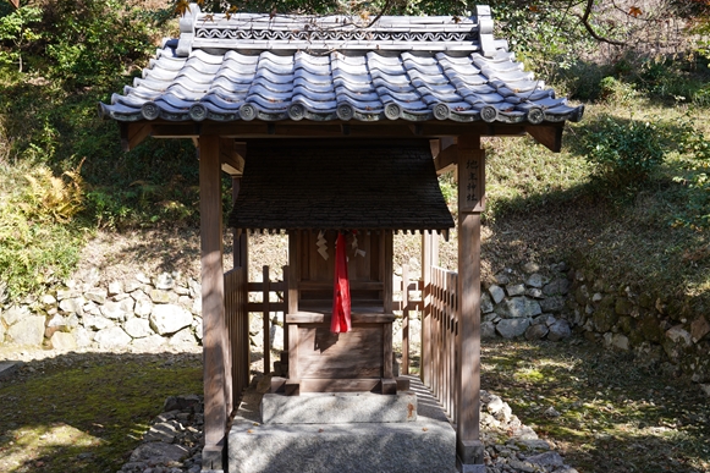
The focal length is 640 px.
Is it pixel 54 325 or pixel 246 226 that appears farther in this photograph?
pixel 54 325

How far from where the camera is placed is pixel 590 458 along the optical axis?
5.67 m

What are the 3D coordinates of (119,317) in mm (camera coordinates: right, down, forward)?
(-4035, 1380, 10862)

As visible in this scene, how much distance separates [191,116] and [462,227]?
2.26m

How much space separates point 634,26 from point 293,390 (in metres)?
14.0

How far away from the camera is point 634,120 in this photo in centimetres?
1390

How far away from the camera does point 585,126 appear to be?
574 inches

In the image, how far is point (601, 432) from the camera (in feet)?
20.8

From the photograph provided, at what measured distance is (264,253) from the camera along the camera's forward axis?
1203cm

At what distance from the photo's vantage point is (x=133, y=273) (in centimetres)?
1122

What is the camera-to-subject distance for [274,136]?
16.0ft

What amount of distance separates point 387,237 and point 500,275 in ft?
21.0

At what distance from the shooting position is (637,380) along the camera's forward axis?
809cm

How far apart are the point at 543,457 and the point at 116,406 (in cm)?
484

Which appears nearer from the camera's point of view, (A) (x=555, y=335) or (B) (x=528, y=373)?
(B) (x=528, y=373)

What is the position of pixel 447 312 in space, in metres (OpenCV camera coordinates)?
(0.85, 0.69, 5.82)

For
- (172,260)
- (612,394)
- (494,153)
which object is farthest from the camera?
(494,153)

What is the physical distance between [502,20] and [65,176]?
364 inches

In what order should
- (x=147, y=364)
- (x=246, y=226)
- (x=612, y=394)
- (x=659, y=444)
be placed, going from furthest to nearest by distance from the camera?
1. (x=147, y=364)
2. (x=612, y=394)
3. (x=659, y=444)
4. (x=246, y=226)

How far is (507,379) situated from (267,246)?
5.50 metres

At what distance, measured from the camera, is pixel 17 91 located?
49.7ft

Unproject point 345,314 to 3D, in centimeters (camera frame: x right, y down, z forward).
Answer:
(-8, 65, 528)

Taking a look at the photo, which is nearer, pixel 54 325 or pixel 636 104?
pixel 54 325
